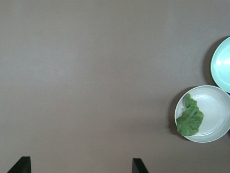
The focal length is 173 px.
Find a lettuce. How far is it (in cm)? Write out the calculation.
Position in the image: (189, 119)
Edges: (183, 136), (196, 101)
Span in the image = √((196 − 183)² + (136 − 101)²) = 37 px
True span ≈ 12.6 cm
Depth = focal length × true span / span in the image = 173 × 12.6 / 37 = 58.9 cm
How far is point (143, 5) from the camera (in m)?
0.564
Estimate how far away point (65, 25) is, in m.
0.586
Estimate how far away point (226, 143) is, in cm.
60.8
